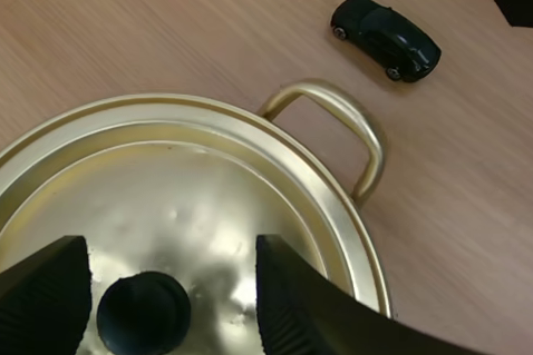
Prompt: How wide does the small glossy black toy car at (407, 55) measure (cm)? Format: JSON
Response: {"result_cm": 2.9}

